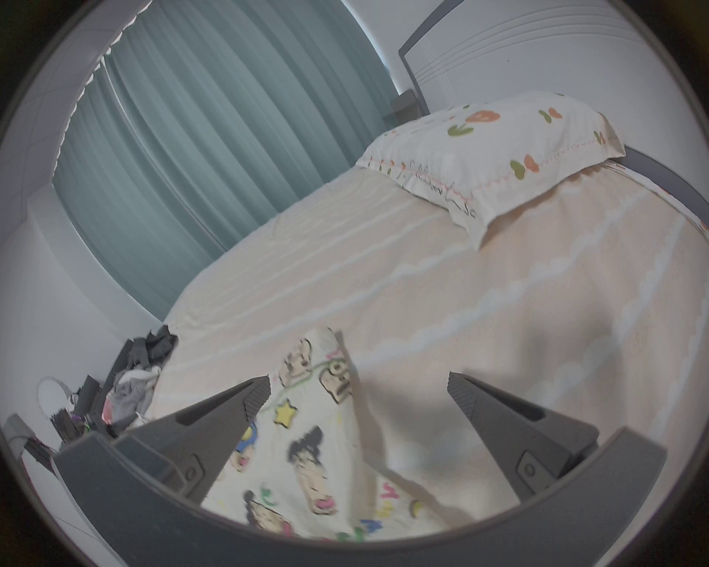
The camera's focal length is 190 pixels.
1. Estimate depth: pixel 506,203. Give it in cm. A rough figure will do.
15
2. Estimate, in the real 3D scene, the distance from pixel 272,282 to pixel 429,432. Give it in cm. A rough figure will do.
34
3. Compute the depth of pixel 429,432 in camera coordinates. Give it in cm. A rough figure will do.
9
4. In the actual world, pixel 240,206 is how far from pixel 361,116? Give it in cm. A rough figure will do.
102
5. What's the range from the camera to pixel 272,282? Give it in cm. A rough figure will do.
35
